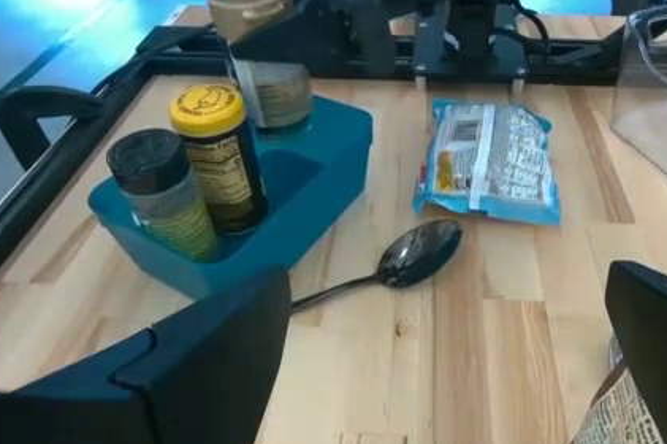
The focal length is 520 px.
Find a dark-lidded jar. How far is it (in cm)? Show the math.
Location: (148, 160)
Edge pixels: (133, 210), (197, 187)
Apparent span = sqrt((197 - 133)**2 + (210 - 187)**2) = 68 px
Actual span ~ 4.1 cm
Distance from the camera = focal length * actual span / apparent span = 520 * 4.1 / 68 = 31.4 cm
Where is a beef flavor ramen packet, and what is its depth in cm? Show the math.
Location: (487, 170)
Edge pixels: (428, 153), (548, 167)
Apparent span = sqrt((548 - 428)**2 + (167 - 153)**2) = 121 px
Actual span ~ 9.9 cm
Distance from the camera = focal length * actual span / apparent span = 520 * 9.9 / 121 = 42.5 cm
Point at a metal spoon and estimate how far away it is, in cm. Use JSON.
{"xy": [423, 248], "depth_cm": 36.9}
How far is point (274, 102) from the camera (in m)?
0.36
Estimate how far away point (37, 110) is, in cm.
48.3
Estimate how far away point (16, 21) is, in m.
2.60
